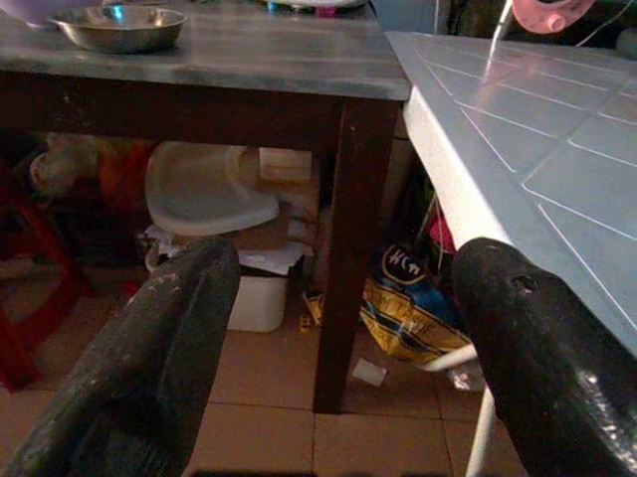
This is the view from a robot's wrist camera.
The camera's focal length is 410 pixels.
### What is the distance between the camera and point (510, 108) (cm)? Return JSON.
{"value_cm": 38}

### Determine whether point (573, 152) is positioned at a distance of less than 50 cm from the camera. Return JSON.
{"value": true}

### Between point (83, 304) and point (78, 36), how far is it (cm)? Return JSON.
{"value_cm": 83}

